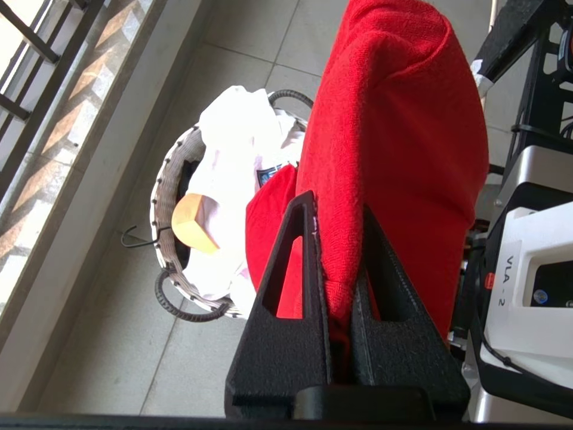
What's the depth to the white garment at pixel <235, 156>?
70.1cm

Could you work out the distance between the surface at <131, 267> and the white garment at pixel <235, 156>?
50.4cm

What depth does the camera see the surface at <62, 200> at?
78.5cm

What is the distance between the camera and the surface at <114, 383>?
95.1cm

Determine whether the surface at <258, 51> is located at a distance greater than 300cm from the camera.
no

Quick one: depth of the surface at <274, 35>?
116.1cm

